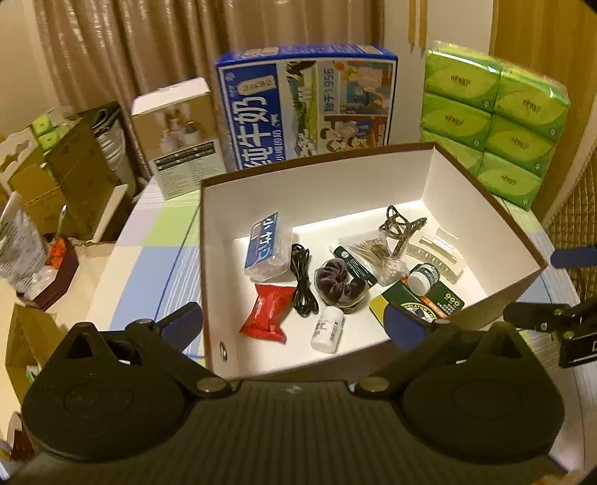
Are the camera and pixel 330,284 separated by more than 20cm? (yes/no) Yes
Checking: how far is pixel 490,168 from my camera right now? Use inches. Somewhere near 16.7in.
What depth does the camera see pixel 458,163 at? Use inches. About 13.0in from the camera.
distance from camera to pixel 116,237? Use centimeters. 107.2cm.
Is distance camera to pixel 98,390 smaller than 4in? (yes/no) Yes
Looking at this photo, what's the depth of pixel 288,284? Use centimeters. Its depth is about 36.1cm.
